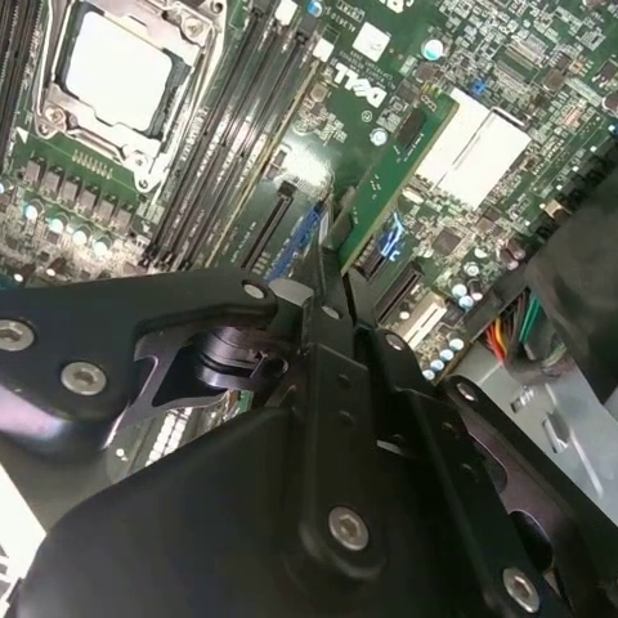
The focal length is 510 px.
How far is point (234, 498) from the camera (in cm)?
7.0
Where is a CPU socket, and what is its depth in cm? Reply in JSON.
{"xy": [130, 76], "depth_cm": 23.6}
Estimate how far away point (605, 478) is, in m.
0.185
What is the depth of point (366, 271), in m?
0.281
